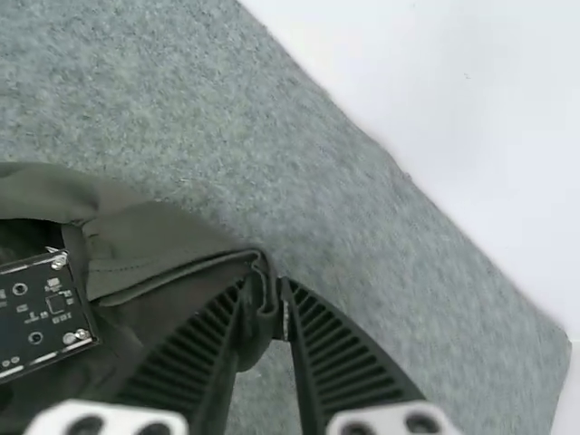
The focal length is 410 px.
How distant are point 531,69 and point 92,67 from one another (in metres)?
0.36

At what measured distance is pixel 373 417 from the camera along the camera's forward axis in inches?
2.95

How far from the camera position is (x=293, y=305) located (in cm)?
11.7

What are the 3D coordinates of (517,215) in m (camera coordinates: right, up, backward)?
(0.243, 0.003, -0.455)

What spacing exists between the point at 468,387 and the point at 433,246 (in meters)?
0.15

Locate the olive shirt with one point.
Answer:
[154, 254]

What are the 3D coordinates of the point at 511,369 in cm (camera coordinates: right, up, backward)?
(24.9, -17.6, -47.8)

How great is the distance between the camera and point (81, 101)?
31.9 centimetres

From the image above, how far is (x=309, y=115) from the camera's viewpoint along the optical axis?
1.375ft

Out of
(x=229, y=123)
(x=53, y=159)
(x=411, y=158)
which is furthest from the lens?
(x=411, y=158)

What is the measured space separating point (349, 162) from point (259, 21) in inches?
6.68

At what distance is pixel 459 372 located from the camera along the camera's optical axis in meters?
0.44

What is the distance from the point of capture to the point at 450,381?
0.43 m

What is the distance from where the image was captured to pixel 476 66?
13.97 inches

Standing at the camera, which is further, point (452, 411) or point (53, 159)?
point (452, 411)

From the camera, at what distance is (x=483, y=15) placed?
12.89 inches

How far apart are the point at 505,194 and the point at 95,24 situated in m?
0.42

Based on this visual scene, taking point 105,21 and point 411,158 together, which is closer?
point 105,21
